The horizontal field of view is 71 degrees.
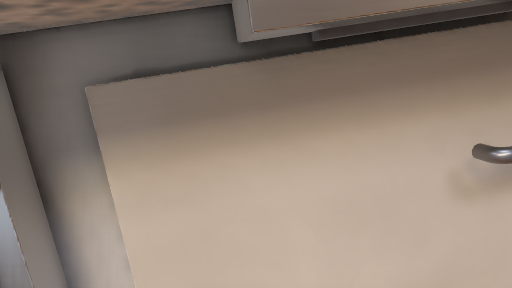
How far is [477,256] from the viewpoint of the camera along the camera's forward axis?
0.43 metres

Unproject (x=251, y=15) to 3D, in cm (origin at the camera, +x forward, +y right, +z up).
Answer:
(27.9, -0.3, 9.9)

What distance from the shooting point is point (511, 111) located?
40.4cm

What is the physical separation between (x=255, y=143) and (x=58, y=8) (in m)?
0.20

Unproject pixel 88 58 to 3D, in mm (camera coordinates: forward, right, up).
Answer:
(359, -166, 85)

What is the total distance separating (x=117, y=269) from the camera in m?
0.41

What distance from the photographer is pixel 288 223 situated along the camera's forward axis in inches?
15.26

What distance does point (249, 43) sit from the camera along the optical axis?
1.249 ft

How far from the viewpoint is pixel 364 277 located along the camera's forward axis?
0.42m

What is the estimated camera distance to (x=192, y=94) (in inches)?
13.60

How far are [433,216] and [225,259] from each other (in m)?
0.24

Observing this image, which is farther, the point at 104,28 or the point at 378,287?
the point at 378,287

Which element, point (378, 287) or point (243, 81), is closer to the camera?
point (243, 81)

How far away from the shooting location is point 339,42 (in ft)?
1.30

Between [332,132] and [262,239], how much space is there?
0.14 meters

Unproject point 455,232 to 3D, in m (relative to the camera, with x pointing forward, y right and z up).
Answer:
(0.423, 0.233, -0.103)

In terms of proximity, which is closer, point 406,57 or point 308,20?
point 308,20

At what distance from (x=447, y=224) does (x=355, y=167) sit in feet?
0.45

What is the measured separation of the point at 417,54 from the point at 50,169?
396 millimetres

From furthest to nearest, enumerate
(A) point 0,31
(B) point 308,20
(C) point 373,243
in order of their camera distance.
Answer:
(C) point 373,243 > (A) point 0,31 > (B) point 308,20

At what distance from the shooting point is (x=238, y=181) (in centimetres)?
37.0

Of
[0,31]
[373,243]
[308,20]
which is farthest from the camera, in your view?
[373,243]
